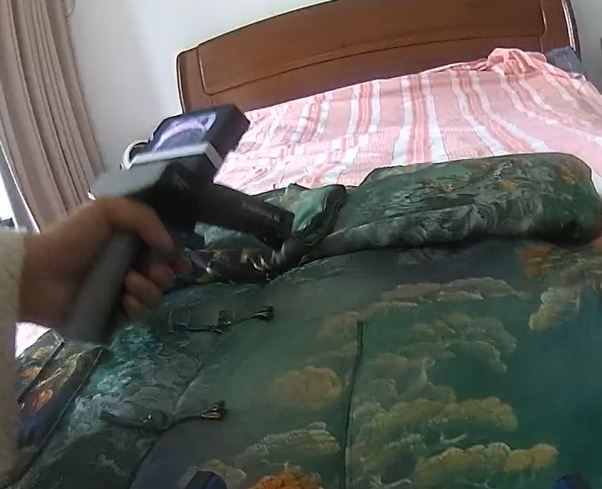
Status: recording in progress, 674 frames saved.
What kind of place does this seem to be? It looks like a bedroom, with a garment laid out on a bed.
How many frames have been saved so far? 674 frames
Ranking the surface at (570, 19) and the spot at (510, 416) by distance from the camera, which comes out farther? surface at (570, 19)
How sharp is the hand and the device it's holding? Somewhat blurry
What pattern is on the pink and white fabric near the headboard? Stripes
